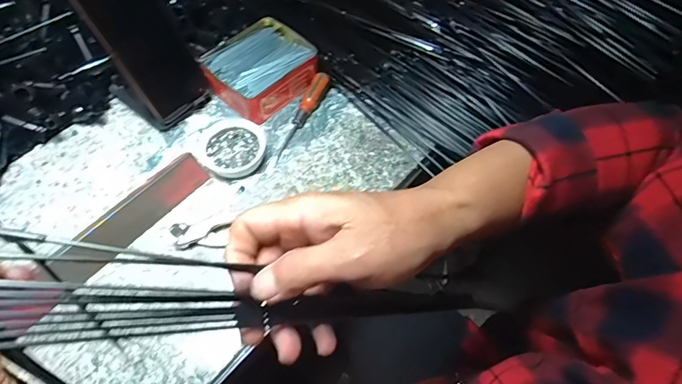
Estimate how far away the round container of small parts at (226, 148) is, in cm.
49.2
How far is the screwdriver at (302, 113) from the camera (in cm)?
52.2
